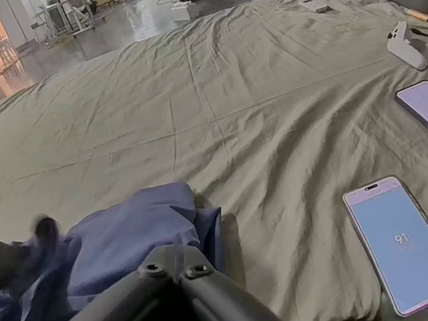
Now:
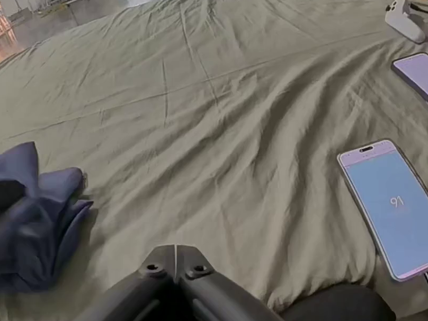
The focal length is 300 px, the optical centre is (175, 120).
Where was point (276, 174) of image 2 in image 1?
[284, 216]
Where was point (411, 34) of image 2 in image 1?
[414, 61]
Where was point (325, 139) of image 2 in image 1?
[331, 179]
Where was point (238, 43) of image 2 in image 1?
[243, 80]
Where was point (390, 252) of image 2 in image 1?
[393, 290]
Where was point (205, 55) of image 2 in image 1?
[211, 93]
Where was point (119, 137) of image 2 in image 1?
[130, 180]
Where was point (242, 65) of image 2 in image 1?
[249, 103]
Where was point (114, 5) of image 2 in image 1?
[120, 35]
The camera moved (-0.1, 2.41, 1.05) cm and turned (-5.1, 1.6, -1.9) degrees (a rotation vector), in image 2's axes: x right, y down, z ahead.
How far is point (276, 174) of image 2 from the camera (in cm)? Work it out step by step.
In image 1: (284, 216)
Lens distortion: too large to triangulate
Estimated depth ≈ 31.0 cm
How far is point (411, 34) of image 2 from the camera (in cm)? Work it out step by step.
In image 1: (414, 61)
Lens distortion: too large to triangulate
Estimated depth ≈ 41.0 cm
